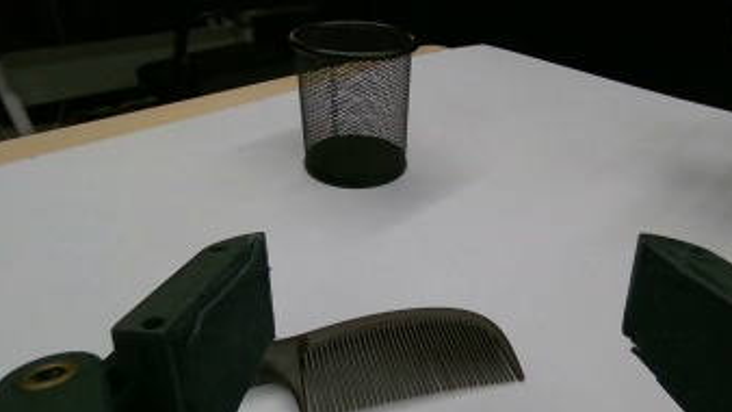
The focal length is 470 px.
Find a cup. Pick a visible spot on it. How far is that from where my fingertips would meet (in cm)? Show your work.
Where the fingertips would meet: at (462, 269), depth ≈ 11.2 cm
Cup: at (341, 133), depth ≈ 33.2 cm
Forward = object depth − fingertip depth = 33.2 − 11.2 = 22.0 cm
Right of the fingertips ≈ -6.6 cm
Down from the fingertips ≈ -9.2 cm
Total distance = √(forward² + right² + down²) = √(22.0² + (-6.6)² + (-9.2)²) = 24.7 cm
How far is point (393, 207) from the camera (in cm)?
34.1
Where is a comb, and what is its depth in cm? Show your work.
Pixel: (373, 361)
Edge pixels: (265, 383), (505, 336)
Span in the image = √((505 − 265)² + (383 − 336)²) = 245 px
Real span ≈ 12.0 cm
Distance from the camera = focal length × real span ÷ span in the image = 470 × 12.0 ÷ 245 = 23.0 cm
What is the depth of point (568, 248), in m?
0.316
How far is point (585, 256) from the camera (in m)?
0.310
